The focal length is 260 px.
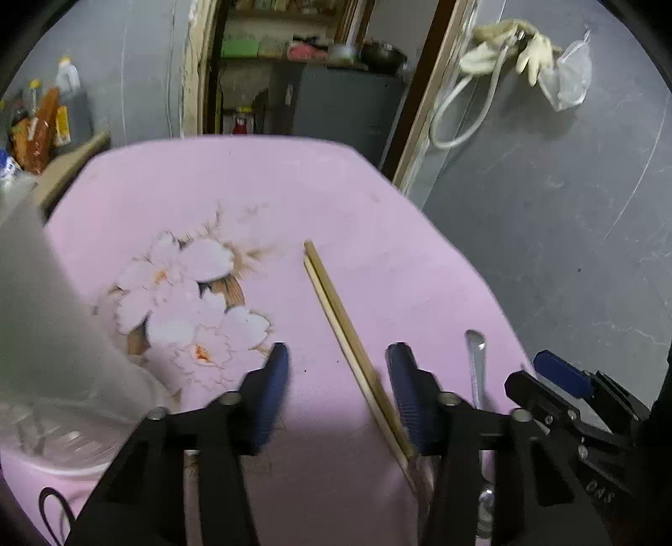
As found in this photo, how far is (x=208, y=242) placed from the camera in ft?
0.62

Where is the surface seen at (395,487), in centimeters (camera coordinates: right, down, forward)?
(3.2, 11.2, 10.6)

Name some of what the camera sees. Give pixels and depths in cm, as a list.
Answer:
- pink worktop (235,177): 25.9 cm

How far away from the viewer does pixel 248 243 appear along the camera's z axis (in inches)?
7.91

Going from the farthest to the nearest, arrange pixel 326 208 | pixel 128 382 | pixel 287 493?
pixel 326 208
pixel 287 493
pixel 128 382

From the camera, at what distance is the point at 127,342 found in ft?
0.40

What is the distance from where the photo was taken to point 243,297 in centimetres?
16.8

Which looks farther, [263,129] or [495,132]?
[263,129]

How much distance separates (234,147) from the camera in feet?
1.01

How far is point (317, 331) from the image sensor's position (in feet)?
0.54

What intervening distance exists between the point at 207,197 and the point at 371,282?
18.2cm

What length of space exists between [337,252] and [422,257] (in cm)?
8.1

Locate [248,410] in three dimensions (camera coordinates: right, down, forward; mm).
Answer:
(-29, 41, 72)

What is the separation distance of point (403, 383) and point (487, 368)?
0.383 feet

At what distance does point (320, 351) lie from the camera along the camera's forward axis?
0.15m

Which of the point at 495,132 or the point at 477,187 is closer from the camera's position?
the point at 495,132

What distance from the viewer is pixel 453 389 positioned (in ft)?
0.49

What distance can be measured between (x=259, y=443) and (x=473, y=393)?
0.491 feet
